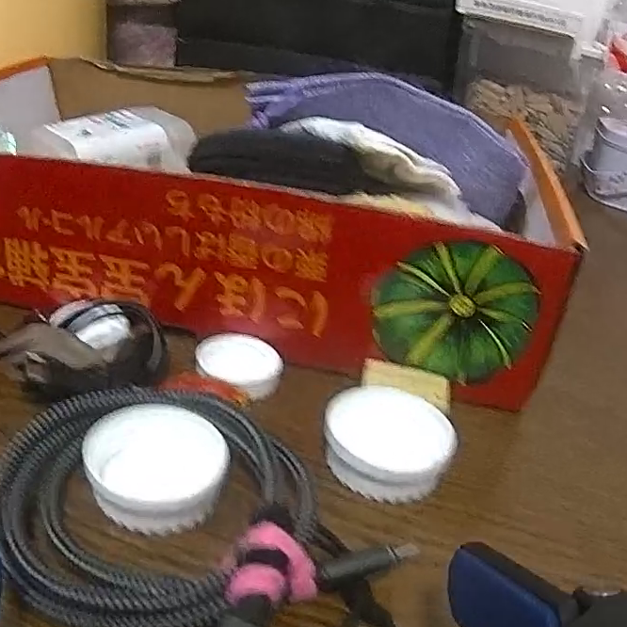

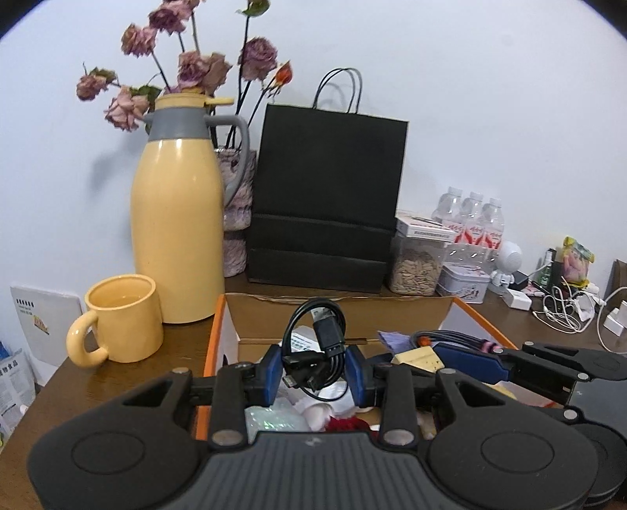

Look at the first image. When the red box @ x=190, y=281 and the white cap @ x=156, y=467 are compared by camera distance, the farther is the red box.
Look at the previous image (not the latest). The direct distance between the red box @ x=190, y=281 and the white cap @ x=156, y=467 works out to 3.5 in.
